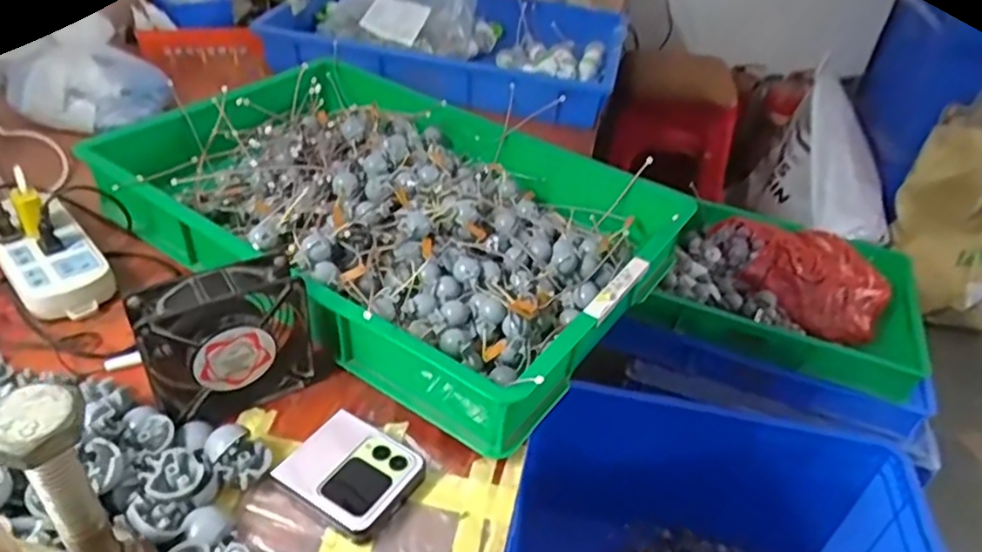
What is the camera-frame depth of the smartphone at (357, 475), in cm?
49.3
